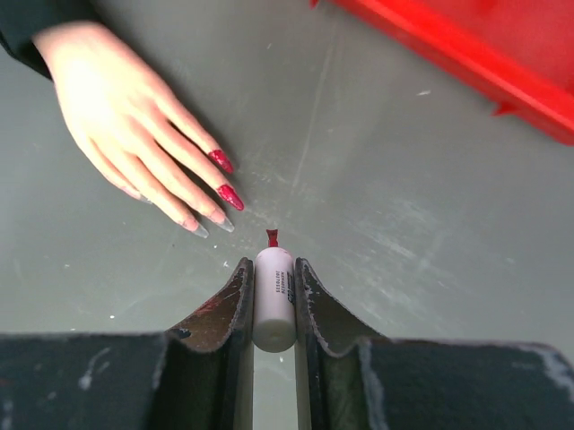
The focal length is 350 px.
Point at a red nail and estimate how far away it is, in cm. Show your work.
Pixel: (226, 192)
Edge pixels: (221, 186), (243, 209)
Apparent size = √((243 − 221)² + (209 − 186)²) = 32 px
Actual size ≈ 2.4 cm
Distance from the camera = focal length × actual size / apparent size = 350 × 2.4 / 32 = 26.2 cm
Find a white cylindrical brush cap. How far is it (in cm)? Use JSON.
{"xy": [273, 313], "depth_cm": 11.1}
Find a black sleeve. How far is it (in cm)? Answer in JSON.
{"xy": [24, 18], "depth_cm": 22.8}
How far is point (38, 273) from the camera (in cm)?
32.0
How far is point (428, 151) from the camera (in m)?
0.258
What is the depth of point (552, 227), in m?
0.255
